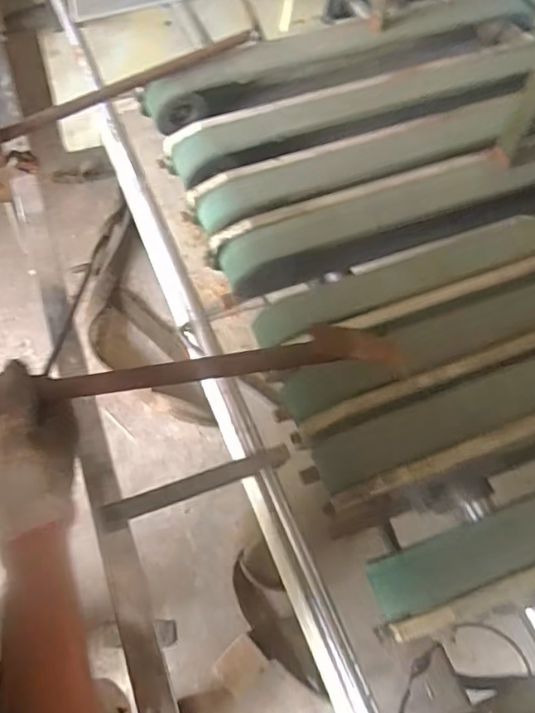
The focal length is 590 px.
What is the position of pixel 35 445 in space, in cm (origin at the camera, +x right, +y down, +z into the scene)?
(-16.4, 6.0, 39.6)

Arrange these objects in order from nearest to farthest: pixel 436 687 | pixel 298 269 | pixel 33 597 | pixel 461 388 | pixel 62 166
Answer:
pixel 33 597 → pixel 461 388 → pixel 298 269 → pixel 436 687 → pixel 62 166

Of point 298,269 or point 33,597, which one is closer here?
point 33,597

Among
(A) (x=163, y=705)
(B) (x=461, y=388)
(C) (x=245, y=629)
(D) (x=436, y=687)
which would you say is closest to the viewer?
(A) (x=163, y=705)

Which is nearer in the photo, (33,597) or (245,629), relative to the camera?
(33,597)

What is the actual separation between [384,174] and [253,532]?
88.8 centimetres

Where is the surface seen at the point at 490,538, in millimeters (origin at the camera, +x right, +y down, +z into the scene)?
(169, 139, 514)

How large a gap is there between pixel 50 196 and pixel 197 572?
113.8cm

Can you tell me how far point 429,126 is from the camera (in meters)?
0.714

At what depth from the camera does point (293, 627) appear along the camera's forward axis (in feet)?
4.219

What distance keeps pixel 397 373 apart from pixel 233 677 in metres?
0.940

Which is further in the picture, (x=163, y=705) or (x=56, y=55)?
(x=56, y=55)

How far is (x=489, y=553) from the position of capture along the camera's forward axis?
50.8 centimetres

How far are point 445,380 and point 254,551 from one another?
2.852ft

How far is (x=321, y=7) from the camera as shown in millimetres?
1318

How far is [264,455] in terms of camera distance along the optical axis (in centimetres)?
55.2

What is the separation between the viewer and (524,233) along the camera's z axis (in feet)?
2.154

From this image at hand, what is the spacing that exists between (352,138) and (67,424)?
1.584 ft

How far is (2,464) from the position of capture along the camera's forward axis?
1.277 feet

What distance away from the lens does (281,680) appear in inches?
49.06

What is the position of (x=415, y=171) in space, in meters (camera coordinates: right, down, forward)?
(0.162, -0.215, 0.680)

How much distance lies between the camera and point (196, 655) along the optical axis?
4.135 ft

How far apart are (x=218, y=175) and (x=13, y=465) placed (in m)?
0.398
